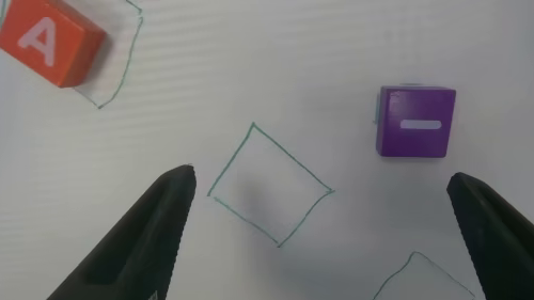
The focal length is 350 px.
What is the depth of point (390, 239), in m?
0.189
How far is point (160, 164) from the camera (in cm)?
17.8
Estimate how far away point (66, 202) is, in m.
0.188
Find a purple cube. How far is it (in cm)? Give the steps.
Pixel: (414, 106)
Edge pixels: (377, 120), (450, 122)
Span in pixels = √((450 - 377)² + (122 - 120)²) = 73 px
True span ≈ 3.1 cm
Depth = focal length × true span / span in pixels = 350 × 3.1 / 73 = 14.9 cm
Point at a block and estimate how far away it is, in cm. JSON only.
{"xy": [51, 37], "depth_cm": 14.3}
